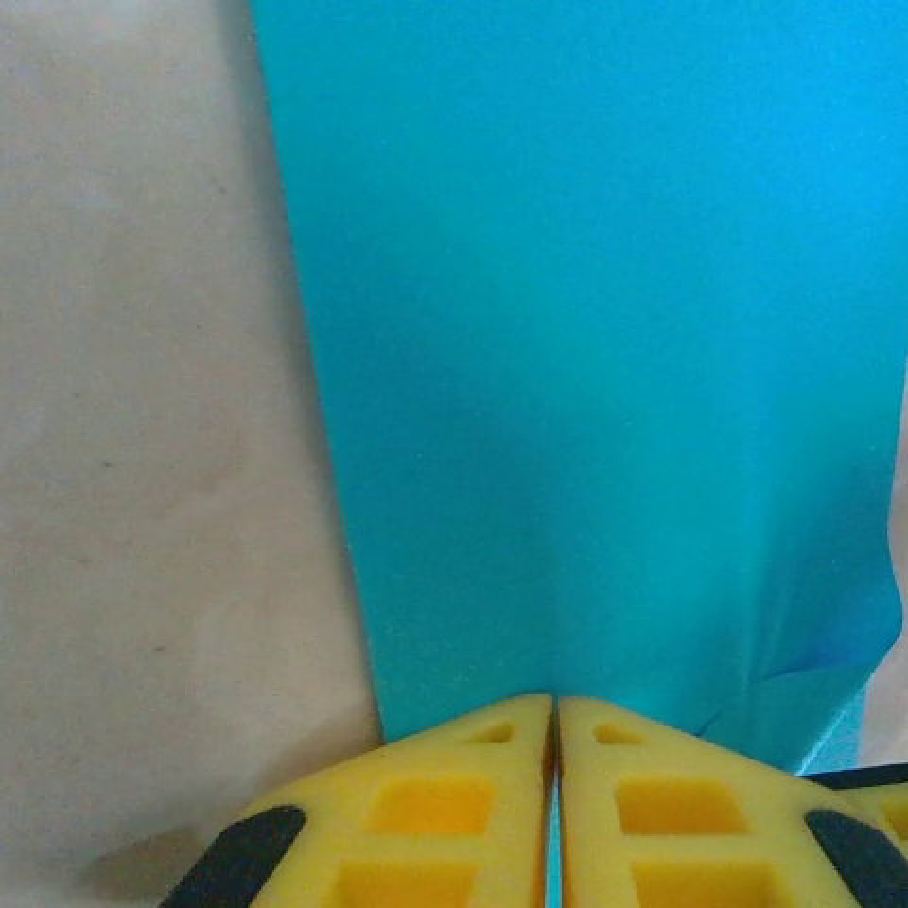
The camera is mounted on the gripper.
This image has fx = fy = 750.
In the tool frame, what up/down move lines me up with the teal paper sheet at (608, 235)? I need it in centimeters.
The up/down offset of the teal paper sheet at (608, 235) from the tool axis, in the end effector's frame, is 5.9 centimetres up.
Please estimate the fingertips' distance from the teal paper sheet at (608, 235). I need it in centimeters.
The fingertips are 6.0 centimetres from the teal paper sheet at (608, 235).
